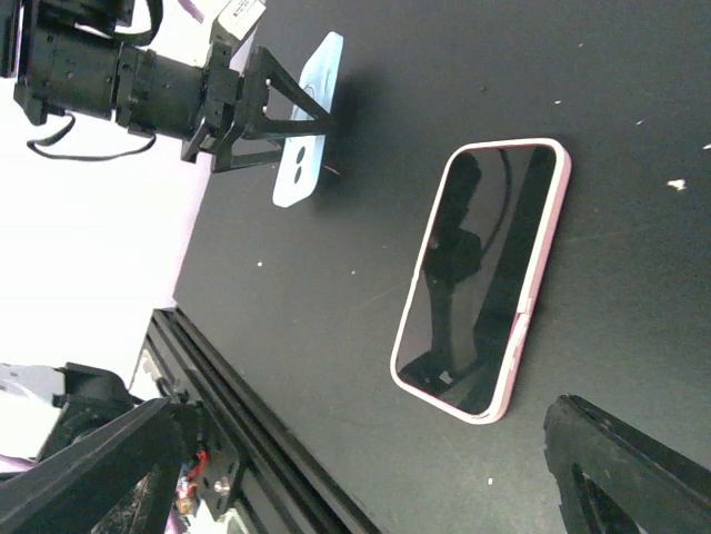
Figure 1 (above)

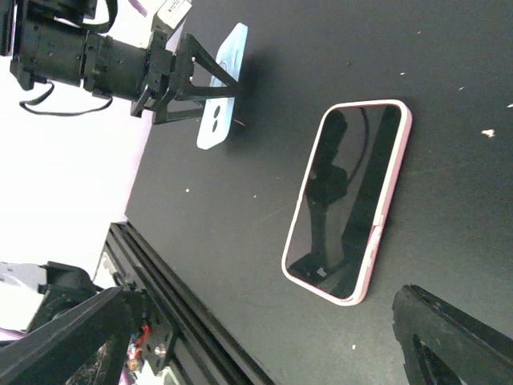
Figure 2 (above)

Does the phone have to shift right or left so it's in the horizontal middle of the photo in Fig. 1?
left
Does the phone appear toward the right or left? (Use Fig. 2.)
right
